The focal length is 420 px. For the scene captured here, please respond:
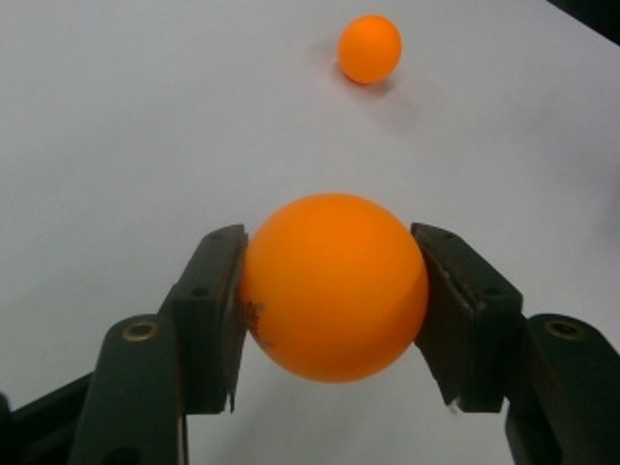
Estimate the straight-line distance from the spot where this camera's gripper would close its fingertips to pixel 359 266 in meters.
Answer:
0.049

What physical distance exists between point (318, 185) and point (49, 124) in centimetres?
13.7

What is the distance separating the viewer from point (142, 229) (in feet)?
0.602

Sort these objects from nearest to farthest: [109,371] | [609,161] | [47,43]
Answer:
[109,371] < [47,43] < [609,161]

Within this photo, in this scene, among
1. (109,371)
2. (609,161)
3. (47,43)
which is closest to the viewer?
(109,371)

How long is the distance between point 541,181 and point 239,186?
0.653 feet

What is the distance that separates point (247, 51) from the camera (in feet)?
0.868

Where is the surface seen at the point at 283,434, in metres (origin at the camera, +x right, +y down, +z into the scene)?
(-0.010, 0.077, 0.158)

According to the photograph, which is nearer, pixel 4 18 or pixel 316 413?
pixel 316 413

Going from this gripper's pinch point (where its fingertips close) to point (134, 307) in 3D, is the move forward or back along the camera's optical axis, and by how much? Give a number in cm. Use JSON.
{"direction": "forward", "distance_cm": 5.2}

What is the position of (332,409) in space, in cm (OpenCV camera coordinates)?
(0.9, 7.1, 16.8)

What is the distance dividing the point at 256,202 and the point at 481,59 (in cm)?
23.9

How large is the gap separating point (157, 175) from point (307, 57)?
0.452 feet

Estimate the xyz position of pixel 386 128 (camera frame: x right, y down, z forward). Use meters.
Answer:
(0.047, -0.064, 0.263)

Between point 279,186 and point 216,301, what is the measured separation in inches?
5.96

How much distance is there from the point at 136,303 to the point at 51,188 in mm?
67

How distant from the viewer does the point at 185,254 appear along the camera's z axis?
0.601ft

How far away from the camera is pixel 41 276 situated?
0.528 feet

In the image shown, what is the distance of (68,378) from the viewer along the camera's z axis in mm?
146

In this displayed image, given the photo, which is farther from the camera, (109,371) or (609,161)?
(609,161)

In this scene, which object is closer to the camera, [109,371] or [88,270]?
[109,371]

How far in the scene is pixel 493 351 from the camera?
66 mm

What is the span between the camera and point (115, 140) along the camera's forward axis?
0.203 meters

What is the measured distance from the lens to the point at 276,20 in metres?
0.289

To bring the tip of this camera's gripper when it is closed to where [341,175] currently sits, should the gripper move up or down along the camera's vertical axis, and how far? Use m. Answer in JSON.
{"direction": "up", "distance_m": 0.039}

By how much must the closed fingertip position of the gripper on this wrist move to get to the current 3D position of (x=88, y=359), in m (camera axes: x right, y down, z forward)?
(-0.086, 0.040, 0.037)

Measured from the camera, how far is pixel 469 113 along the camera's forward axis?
296 millimetres
